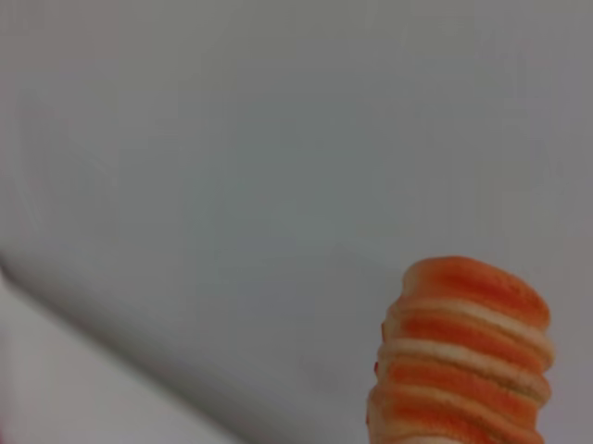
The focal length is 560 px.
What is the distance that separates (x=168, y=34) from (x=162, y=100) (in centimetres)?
3.9

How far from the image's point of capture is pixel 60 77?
1.168 ft

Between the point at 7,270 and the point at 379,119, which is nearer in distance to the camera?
the point at 379,119

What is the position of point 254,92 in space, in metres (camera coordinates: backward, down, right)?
(-0.301, -0.070, -0.026)

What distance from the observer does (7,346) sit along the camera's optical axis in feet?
1.376

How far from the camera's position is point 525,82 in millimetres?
244

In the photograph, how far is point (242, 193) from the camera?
335 mm

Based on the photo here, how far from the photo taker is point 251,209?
0.338 meters

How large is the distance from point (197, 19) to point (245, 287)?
0.547ft

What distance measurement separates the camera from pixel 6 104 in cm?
38.8

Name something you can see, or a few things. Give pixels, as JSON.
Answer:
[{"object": "bread", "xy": [462, 356]}]

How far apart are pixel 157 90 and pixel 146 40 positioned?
0.091 ft

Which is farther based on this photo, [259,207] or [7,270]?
[7,270]

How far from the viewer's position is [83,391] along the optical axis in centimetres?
40.3

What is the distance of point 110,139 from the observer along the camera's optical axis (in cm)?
36.1

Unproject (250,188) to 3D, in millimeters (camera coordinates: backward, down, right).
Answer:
(-331, -21, -31)
